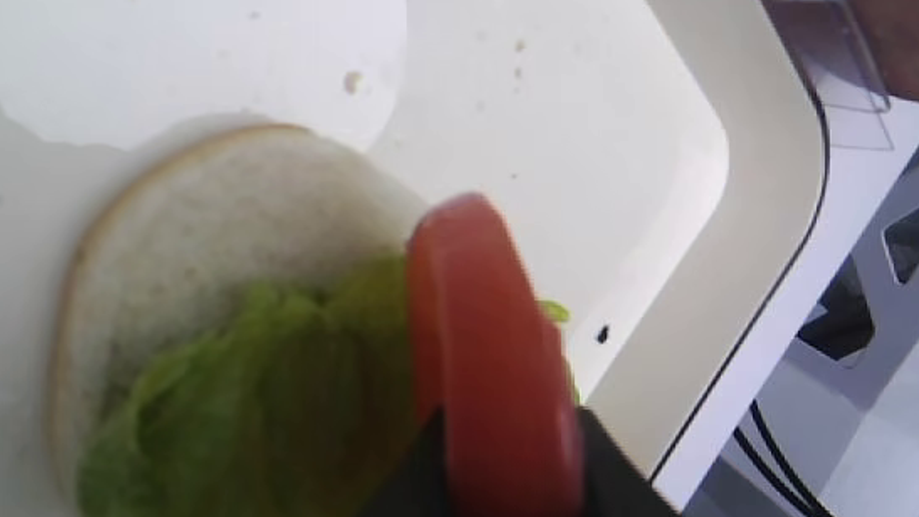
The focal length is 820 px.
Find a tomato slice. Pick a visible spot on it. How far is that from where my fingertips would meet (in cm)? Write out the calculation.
Where the fingertips would meet: at (516, 467), depth: about 12.1 cm
Tomato slice: at (491, 366), depth: about 9.4 cm
Ahead = object depth - fingertip depth = 9.4 - 12.1 = -2.7 cm
Right of the fingertips: about -0.3 cm
Down from the fingertips: about -1.8 cm
Straight-line distance = sqrt(ahead^2 + right^2 + down^2) = sqrt((-2.7)^2 + (-0.3)^2 + (-1.8)^2) = 3.3 cm
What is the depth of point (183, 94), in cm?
13.9
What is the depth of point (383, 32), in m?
0.157
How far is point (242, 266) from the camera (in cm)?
13.7
